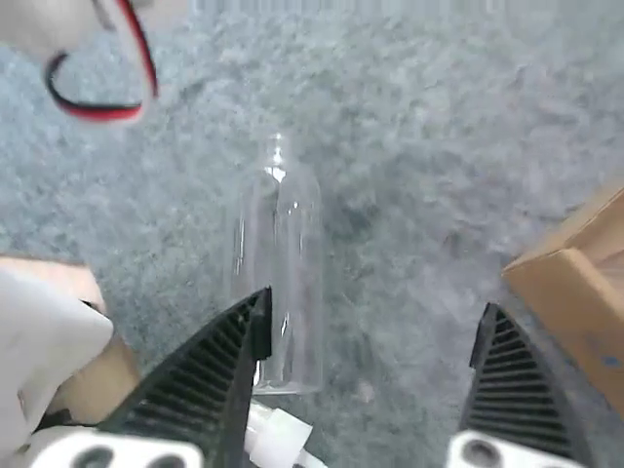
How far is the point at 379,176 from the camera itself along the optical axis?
9.03 inches

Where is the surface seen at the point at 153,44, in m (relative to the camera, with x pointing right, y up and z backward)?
(-0.097, 0.110, -0.255)

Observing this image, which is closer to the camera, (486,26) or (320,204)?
(320,204)

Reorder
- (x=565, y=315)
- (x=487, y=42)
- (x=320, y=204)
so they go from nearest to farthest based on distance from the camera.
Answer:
1. (x=565, y=315)
2. (x=320, y=204)
3. (x=487, y=42)

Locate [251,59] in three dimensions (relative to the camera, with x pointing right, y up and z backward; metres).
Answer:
(-0.040, 0.100, -0.253)

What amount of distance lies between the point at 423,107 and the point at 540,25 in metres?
0.098

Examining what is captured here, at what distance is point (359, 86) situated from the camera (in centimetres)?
24.8

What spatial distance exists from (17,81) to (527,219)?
28.7 cm

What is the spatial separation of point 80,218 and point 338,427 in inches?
6.23

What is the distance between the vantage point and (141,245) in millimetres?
214

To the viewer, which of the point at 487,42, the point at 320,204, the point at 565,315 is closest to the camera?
the point at 565,315

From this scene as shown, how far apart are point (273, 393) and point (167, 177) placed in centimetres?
11.9

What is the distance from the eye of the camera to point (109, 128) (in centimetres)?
23.6

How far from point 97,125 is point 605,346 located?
261mm

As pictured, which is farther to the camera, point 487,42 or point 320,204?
point 487,42

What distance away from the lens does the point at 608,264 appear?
0.712 ft

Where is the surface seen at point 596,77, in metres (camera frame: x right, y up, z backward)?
(0.160, 0.091, -0.256)

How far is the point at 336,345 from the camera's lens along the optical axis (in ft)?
0.656

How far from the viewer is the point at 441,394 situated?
0.640 feet

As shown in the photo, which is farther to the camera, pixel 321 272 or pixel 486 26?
pixel 486 26

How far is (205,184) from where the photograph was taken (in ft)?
0.740

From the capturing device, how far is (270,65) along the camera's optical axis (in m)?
0.252

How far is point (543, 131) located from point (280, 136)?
144mm
